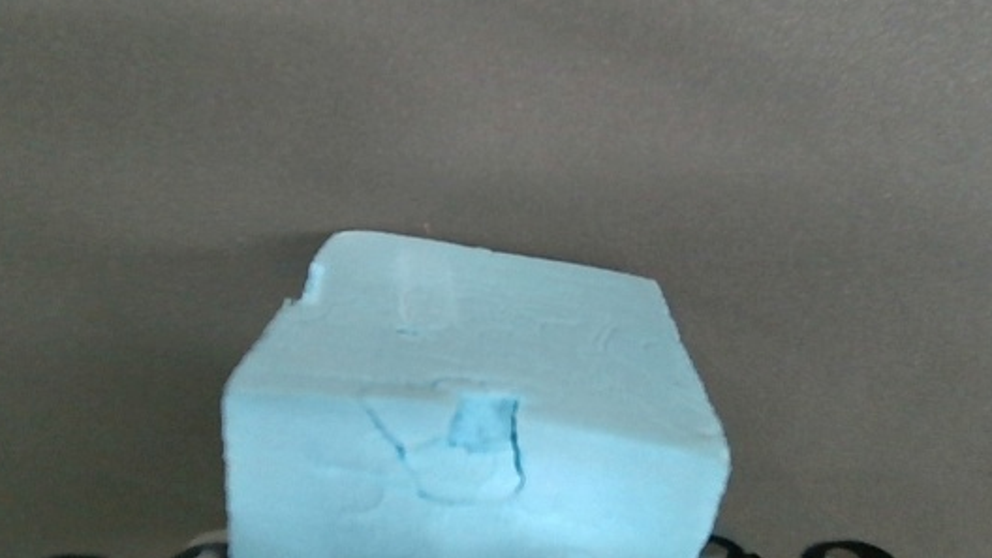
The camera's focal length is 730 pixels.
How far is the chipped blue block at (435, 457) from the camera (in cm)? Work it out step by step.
Real size ≈ 6.2 cm
Edge pixels: (226, 457), (728, 457)
Apparent size = 728 - 226 = 502 px
Depth = focal length · real size / apparent size = 730 · 6.2 / 502 = 9.0 cm
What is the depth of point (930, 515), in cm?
16.2
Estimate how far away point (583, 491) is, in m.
0.092
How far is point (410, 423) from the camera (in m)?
0.089
